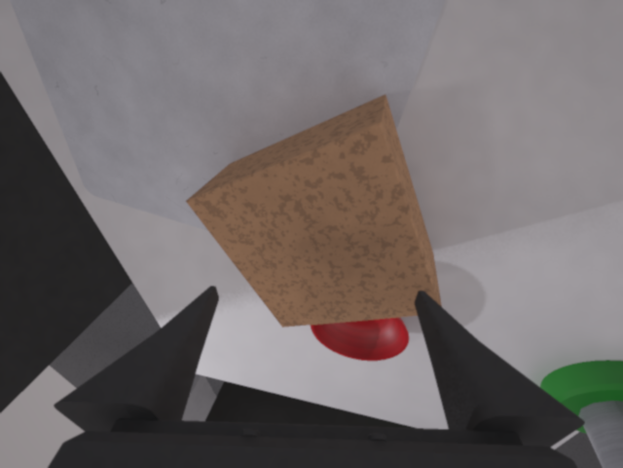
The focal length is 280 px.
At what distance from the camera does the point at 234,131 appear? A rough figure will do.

18 cm.

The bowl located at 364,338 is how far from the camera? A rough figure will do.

27 cm.

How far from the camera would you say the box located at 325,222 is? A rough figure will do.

14 cm.

